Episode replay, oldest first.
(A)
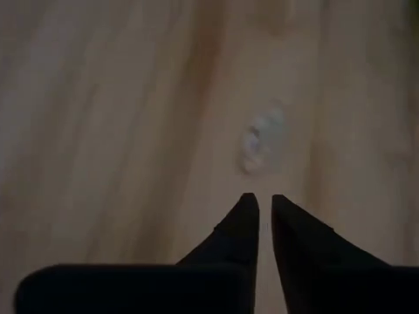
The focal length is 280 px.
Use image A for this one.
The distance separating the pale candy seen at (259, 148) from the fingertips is 15.3 centimeters.
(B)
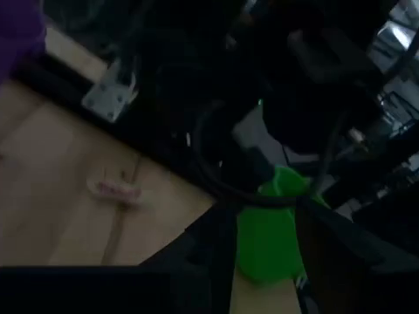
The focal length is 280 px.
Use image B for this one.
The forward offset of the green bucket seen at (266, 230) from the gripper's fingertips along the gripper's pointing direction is 22.6 centimeters.
